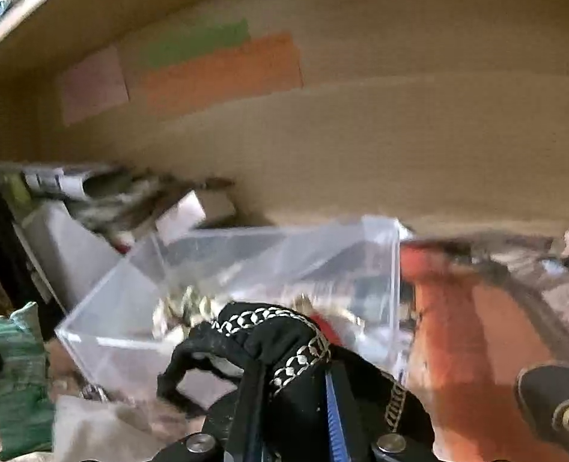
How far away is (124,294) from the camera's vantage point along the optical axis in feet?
1.088

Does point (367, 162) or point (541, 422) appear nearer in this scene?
point (541, 422)

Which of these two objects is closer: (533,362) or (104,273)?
(533,362)

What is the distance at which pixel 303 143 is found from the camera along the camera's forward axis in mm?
409

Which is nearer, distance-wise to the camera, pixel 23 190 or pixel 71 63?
pixel 23 190

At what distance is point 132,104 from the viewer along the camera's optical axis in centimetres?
45.5

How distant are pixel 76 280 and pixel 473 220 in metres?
0.463

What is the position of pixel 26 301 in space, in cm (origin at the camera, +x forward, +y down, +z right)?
(37.0, 7.5, -31.8)

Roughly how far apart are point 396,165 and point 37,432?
0.407m

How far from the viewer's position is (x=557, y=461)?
0.475 feet

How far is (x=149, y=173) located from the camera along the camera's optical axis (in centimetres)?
49.2

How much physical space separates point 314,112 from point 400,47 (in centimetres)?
11.7

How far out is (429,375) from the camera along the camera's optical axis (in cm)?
24.5

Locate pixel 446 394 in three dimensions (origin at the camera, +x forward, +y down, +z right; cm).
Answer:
(22.6, 11.3, 11.5)

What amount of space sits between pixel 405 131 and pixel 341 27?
0.418 feet

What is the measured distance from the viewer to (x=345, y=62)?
0.351 meters

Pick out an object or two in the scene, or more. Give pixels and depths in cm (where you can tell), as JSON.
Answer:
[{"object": "black pouch", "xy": [294, 365], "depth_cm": 11.0}, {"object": "clear box", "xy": [240, 280]}]

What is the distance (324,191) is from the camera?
1.401 ft
